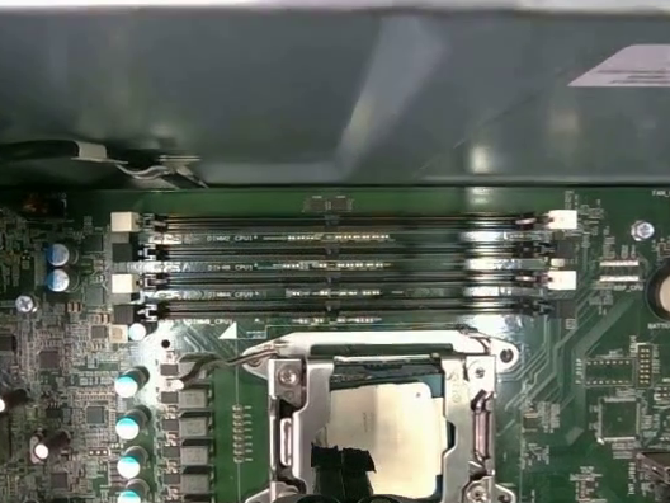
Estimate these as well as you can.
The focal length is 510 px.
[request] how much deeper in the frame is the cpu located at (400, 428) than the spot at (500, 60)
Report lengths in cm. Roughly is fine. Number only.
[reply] 10
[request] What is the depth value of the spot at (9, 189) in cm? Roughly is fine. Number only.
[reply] 17
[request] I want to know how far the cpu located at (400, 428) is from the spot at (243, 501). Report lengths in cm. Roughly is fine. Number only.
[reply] 7
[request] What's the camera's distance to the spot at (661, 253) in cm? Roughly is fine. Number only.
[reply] 20
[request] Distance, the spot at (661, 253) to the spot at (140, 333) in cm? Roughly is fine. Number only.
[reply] 20
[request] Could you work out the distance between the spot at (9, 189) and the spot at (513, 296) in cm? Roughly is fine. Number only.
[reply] 19
